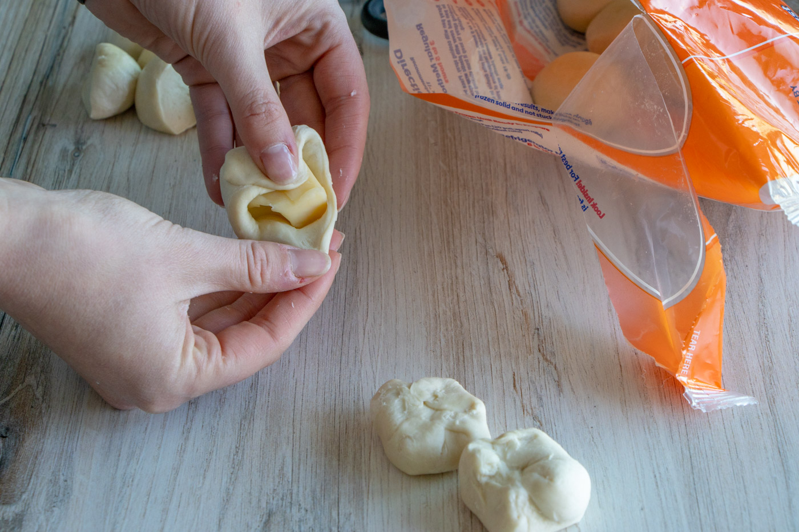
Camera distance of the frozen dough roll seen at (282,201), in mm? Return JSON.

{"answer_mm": 381}

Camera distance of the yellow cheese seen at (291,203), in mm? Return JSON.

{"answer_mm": 381}

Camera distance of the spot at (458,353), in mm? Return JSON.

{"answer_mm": 400}

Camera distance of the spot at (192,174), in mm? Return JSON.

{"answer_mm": 474}

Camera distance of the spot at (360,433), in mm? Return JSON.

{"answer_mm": 376}

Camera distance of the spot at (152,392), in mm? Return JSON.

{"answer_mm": 356}

